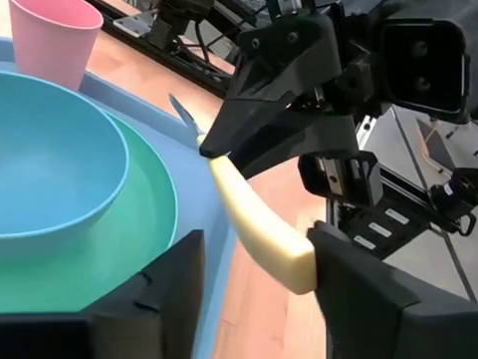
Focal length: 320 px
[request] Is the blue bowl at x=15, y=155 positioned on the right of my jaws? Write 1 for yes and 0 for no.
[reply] 0
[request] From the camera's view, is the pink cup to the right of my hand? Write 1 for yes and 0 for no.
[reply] 0
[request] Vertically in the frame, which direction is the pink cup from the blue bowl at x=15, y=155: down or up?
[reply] Up
